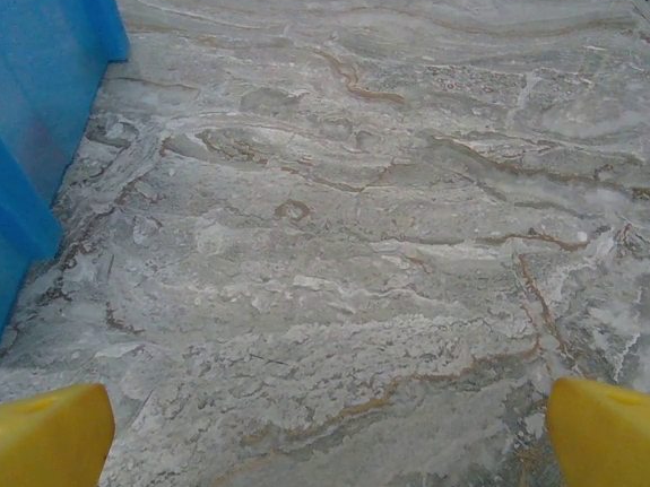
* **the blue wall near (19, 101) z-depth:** 6.4 inches
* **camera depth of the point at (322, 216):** 7.5 inches
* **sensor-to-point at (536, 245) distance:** 7.2 inches
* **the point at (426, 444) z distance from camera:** 5.4 inches
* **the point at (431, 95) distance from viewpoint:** 9.4 inches
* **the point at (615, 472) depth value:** 2.9 inches
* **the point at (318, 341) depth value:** 6.2 inches
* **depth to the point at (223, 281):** 6.7 inches
